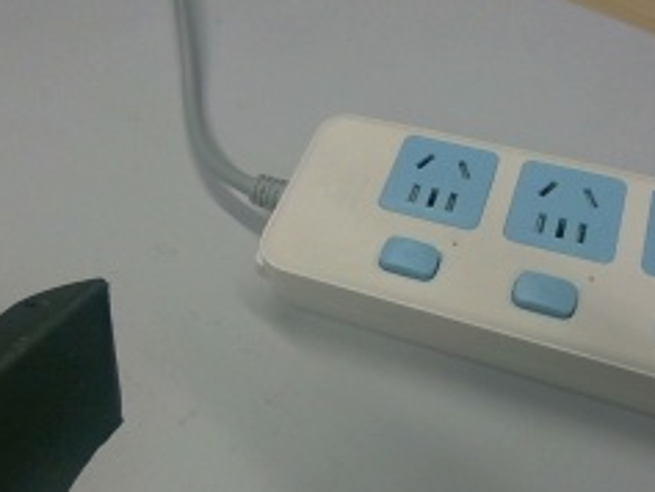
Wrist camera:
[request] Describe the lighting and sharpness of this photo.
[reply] The lighting is dim and the image is slightly soft and grainy.
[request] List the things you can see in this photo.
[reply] There is a white power strip with blue sockets and switches, its grey cord, a dark gripper-like part at the lower left, and a pale grey surface.
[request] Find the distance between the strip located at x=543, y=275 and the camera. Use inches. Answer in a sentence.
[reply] I'd estimate 7.0in.
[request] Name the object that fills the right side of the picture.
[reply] It is a power strip.
